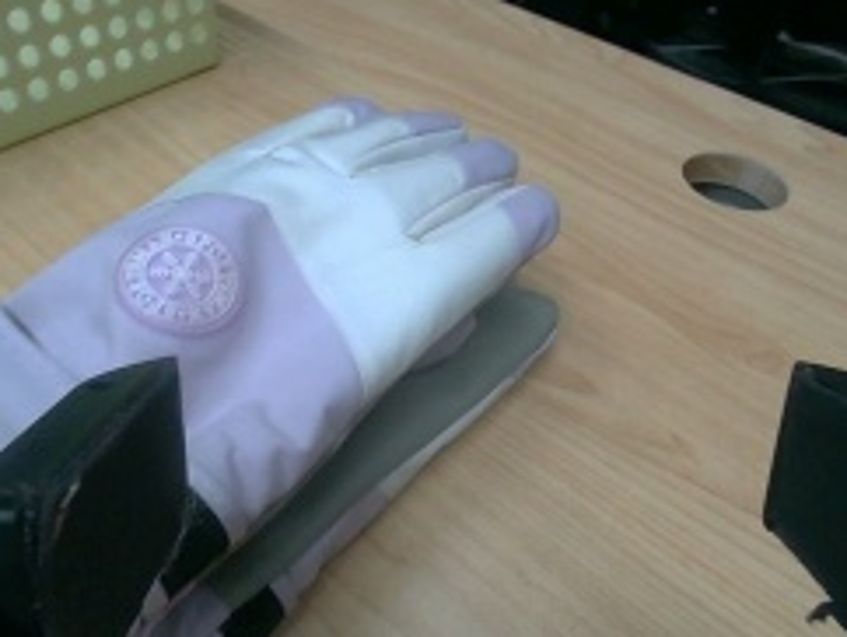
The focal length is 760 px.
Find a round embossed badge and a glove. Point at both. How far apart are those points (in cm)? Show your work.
Round embossed badge: at (176, 278), depth ≈ 17.9 cm
Glove: at (323, 250), depth ≈ 19.8 cm
Offset across the image ≈ 3.4 cm
Depth offset = 19.8 − 17.9 = 1.9 cm
Total distance = √(offset across the image² + depth offset²) = √(3.4² + 1.9²) = 3.9 cm
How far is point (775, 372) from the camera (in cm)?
27.5
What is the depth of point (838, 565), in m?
0.08
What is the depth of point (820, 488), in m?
0.09
